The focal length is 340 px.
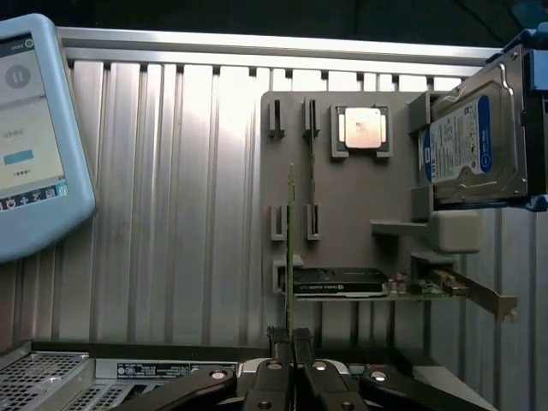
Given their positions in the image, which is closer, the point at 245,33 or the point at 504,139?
the point at 504,139

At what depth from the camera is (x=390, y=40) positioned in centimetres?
125.6

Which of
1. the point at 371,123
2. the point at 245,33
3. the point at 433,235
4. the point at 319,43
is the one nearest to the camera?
the point at 433,235

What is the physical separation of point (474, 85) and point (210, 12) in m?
1.22

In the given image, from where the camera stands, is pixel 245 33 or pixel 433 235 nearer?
pixel 433 235

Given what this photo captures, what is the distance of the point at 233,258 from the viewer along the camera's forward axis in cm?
35.8

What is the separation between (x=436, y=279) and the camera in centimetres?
31.4

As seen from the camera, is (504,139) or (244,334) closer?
(504,139)

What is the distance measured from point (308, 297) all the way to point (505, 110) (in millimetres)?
198

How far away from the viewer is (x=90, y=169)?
1.074ft

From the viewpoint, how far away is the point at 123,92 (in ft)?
1.18

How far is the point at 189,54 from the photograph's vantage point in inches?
14.34

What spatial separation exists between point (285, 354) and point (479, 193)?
0.22 metres

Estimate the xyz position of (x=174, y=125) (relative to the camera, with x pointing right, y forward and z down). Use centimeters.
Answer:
(-10.6, 36.2, -9.0)

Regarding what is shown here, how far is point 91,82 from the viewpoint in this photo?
35.9cm

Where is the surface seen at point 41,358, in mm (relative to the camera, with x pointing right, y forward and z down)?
(-228, 327, 146)

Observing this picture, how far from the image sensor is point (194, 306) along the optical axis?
1.162 feet

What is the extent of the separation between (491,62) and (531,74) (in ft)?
0.12

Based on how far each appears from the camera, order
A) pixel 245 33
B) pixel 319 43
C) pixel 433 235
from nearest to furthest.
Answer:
1. pixel 433 235
2. pixel 319 43
3. pixel 245 33

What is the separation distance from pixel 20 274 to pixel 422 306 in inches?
16.95

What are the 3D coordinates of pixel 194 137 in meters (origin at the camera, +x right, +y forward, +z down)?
(-0.084, 0.361, -0.077)

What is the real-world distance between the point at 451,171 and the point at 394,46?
171mm

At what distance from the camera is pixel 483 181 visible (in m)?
0.25
